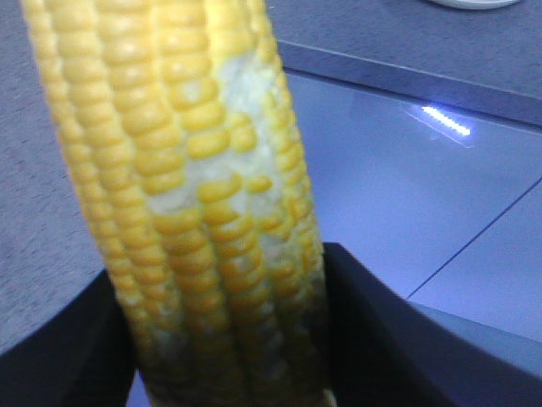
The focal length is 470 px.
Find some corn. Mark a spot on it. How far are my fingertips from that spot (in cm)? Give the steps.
Where the fingertips would meet: at (226, 278), depth ≈ 12.0 cm
Corn: at (168, 98), depth ≈ 7.6 cm
Ahead = object depth - fingertip depth = 7.6 - 12.0 = -4.4 cm
Right of the fingertips ≈ -1.0 cm
Down from the fingertips ≈ -4.0 cm
Straight-line distance = sqrt(ahead^2 + right^2 + down^2) = sqrt((-4.4)^2 + (-1.0)^2 + (-4.0)^2) = 6.0 cm
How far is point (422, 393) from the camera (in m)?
0.061
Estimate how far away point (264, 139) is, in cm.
8.4
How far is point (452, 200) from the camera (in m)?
0.696
